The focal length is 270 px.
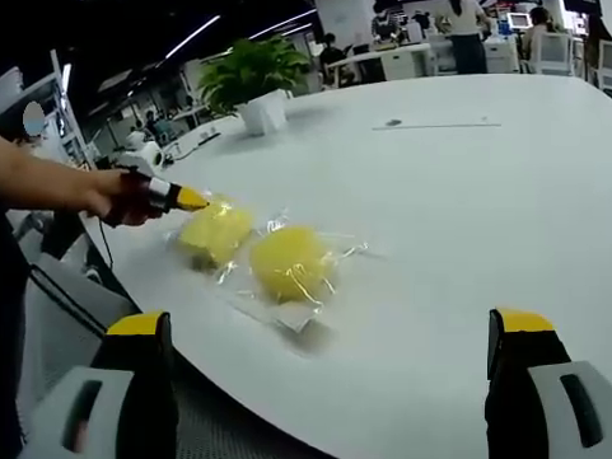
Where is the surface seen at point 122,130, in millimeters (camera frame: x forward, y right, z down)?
(4859, -4339, -2113)

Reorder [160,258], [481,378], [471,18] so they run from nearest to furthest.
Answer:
[481,378] → [160,258] → [471,18]

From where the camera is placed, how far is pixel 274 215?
1.360 ft

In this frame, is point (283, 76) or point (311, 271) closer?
point (311, 271)

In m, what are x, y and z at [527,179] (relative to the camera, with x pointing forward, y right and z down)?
(0.266, 0.297, -0.058)

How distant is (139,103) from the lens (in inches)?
193.00

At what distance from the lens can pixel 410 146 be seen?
0.445 meters

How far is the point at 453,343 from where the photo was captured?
17.3 cm

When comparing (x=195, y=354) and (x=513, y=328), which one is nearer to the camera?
(x=513, y=328)

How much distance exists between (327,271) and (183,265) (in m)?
0.242

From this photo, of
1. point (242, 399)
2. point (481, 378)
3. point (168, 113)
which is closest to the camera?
point (481, 378)

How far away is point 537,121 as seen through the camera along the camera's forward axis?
14.32 inches

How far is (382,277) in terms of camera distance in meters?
0.253

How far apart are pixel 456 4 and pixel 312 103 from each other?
2141 millimetres

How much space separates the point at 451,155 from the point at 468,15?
8.304ft

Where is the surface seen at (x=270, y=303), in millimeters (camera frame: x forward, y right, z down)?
(277, -38, 79)

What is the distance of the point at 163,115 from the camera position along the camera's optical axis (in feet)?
17.317

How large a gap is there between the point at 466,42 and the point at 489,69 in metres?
0.488

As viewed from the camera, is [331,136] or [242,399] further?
[331,136]

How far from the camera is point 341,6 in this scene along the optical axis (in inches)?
159.78

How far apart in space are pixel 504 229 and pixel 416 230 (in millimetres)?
102

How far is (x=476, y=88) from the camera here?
0.623 meters

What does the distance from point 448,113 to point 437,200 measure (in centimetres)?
35.3
